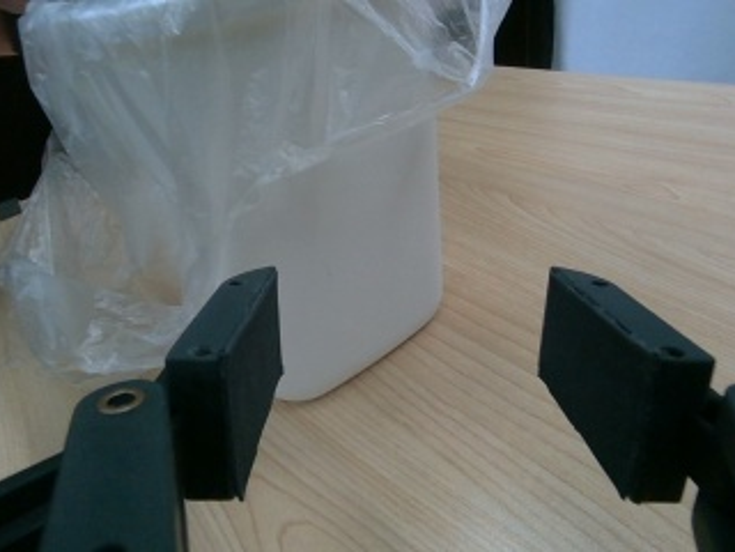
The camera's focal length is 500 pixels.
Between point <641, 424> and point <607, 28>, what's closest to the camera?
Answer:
point <641, 424>
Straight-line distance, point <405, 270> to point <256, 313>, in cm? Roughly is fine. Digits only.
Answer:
13
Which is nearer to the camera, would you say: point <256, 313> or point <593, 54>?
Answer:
point <256, 313>
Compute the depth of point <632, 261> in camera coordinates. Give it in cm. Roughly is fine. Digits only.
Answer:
26
